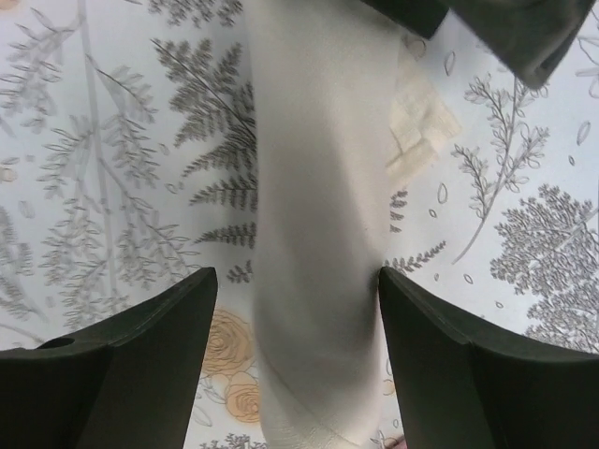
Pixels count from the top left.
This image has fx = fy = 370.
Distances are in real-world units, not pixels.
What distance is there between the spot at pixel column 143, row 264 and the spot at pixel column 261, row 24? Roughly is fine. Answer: around 12 cm
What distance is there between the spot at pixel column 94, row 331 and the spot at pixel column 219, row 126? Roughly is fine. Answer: around 10 cm
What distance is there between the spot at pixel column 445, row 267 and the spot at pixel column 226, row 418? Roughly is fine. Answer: around 14 cm
